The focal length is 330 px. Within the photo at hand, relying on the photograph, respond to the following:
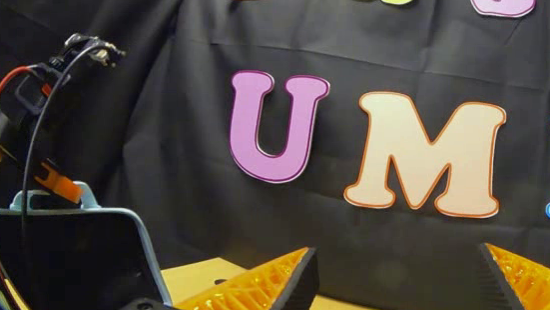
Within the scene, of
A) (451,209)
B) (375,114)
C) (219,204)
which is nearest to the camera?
(451,209)

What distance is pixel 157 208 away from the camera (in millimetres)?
1017

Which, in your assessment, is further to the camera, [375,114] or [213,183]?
[213,183]

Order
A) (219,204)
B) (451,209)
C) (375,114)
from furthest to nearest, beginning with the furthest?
(219,204), (375,114), (451,209)

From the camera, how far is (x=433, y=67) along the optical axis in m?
0.698

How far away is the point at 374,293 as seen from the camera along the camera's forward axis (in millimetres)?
723

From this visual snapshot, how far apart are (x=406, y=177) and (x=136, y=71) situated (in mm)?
909

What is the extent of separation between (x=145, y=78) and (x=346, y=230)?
0.832 meters

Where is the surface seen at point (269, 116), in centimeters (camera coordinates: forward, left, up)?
(85.3, 1.8, 11.3)

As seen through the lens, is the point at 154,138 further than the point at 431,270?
Yes

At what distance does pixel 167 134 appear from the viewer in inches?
40.12

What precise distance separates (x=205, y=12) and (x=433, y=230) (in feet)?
3.431

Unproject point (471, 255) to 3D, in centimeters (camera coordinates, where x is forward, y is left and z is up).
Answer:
(61.8, -42.9, -29.0)

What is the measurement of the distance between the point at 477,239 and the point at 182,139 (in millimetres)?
881

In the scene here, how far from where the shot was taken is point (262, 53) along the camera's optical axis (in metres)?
0.894

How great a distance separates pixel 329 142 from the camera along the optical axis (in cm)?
77.7

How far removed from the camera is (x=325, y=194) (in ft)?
2.541

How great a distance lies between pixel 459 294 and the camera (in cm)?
62.7

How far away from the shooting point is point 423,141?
684 millimetres

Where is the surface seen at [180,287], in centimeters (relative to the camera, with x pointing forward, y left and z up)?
(77.4, 29.0, -39.7)

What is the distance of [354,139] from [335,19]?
1.305 ft

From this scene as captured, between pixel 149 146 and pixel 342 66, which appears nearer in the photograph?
pixel 342 66

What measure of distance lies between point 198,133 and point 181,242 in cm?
41.1
